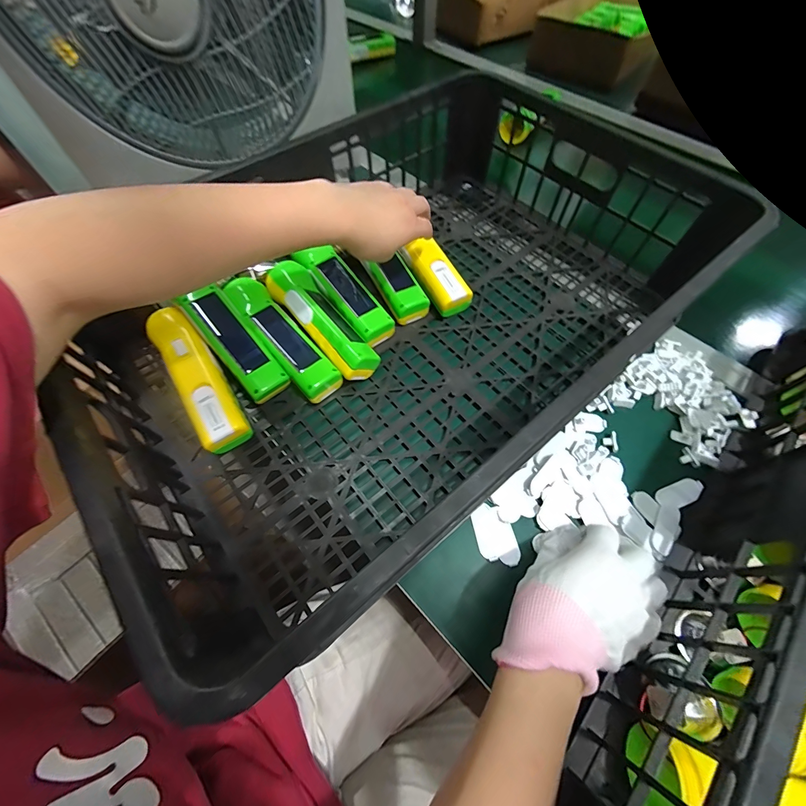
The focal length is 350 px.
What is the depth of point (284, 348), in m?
0.363
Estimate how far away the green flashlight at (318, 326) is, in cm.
39.0
